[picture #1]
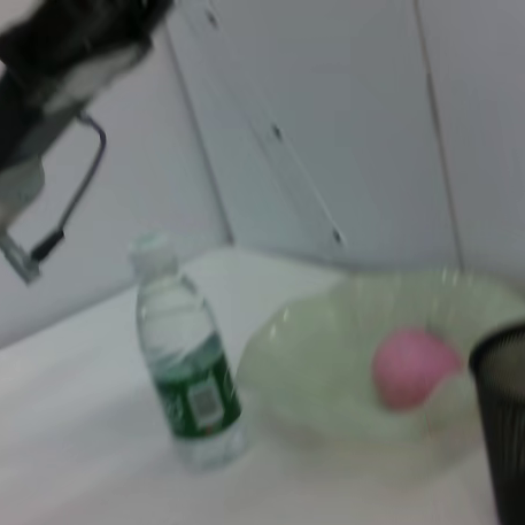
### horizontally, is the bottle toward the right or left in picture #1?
left

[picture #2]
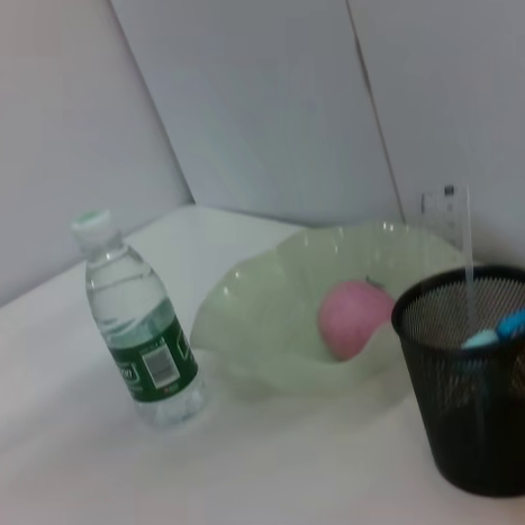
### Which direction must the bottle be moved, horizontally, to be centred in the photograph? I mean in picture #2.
right

